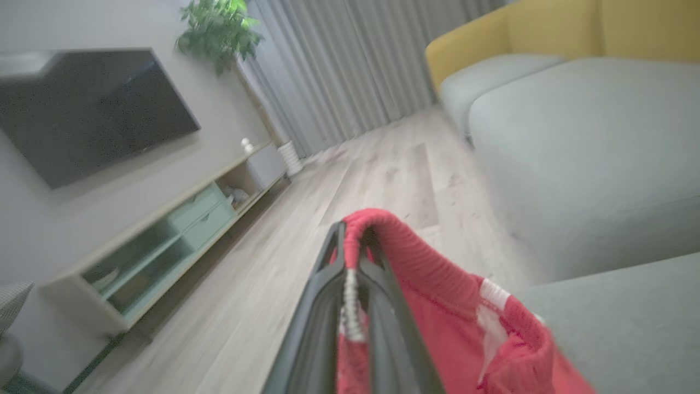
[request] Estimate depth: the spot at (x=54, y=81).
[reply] 147 cm
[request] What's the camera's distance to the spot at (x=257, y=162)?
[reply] 250 cm
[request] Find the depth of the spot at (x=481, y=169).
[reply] 140 cm
